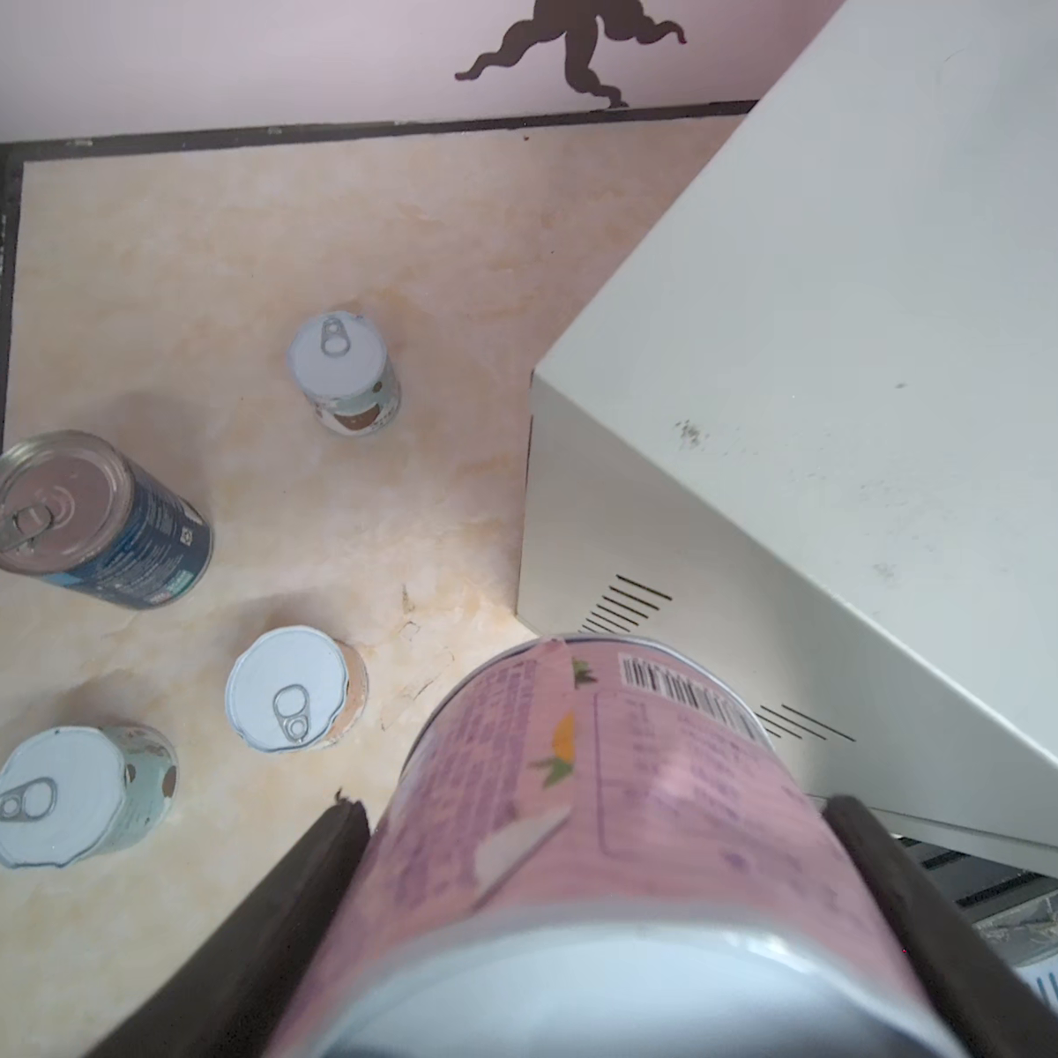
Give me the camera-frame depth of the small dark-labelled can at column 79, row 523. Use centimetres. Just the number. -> 35
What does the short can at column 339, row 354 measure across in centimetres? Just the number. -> 7
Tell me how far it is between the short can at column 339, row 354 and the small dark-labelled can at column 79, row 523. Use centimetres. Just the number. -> 19
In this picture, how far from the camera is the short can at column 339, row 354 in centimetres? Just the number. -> 46
